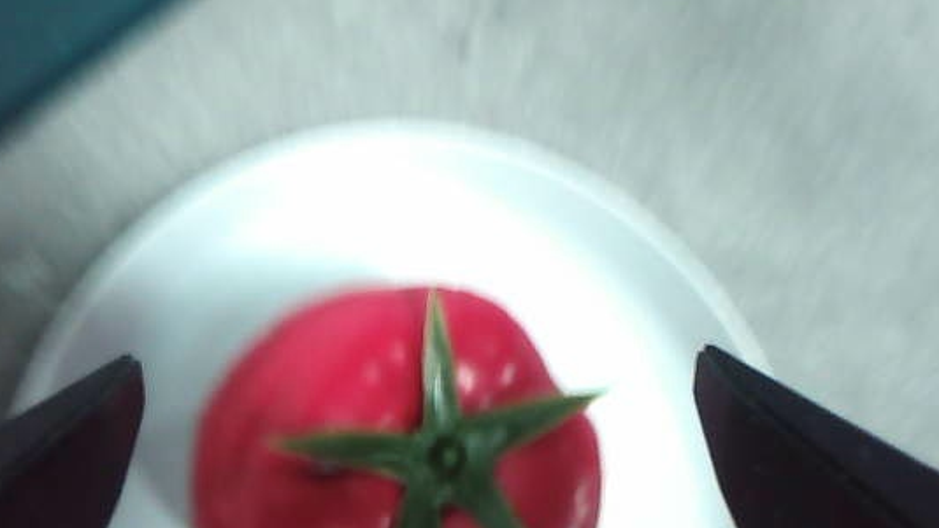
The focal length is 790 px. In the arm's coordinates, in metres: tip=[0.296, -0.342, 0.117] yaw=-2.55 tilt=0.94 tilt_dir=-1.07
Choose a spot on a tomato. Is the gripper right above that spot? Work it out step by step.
Tomato: pixel (387, 453)
Spot straight below the gripper: (415, 411)
Gap right in the picture ≈ -0.005 m
Gap up in the picture ≈ -0.007 m
Picture right, in the arm's axes = (cos(yaw), sin(yaw)) = (cos(-2.55), sin(-2.55)) = (-0.830, -0.558)
Picture up, in the arm's axes = (-sin(yaw), cos(yaw)) = (0.558, -0.830)
Move = gap right × picture right + gap up × picture up = -0.005 × (-0.830, -0.558) + (-0.007) × (0.558, -0.830) = (0.000, 0.009) m
Target = tip + move = (0.296, -0.342) + (0.000, 0.009) = (0.296, -0.333) m
Length of the move = √(0.000² + 0.009²) = 0.009 m
Lined up (within 0.02 m)? 0.009 < 0.02, so yes
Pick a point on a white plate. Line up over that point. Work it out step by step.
White plate: pixel (371, 202)
Spot straight below the gripper: (415, 411)
Gap right in the picture ≈ -0.007 m
Gap up in the picture ≈ 0.076 m
Picture right, in the arm's axes = (cos(yaw), sin(yaw)) = (cos(-2.55), sin(-2.55)) = (-0.830, -0.558)
Picture up, in the arm's axes = (-sin(yaw), cos(yaw)) = (0.558, -0.830)
Move = gap right × picture right + gap up × picture up = -0.007 × (-0.830, -0.558) + 0.076 × (0.558, -0.830) = (0.048, -0.059) m
Target = tip + move = (0.296, -0.342) + (0.048, -0.059) = (0.344, -0.401) m
Length of the move = √(0.048² + (-0.059)²) = 0.076 m
Lined up before moving (within 0.02 m)? 0.076 ≥ 0.02, so no
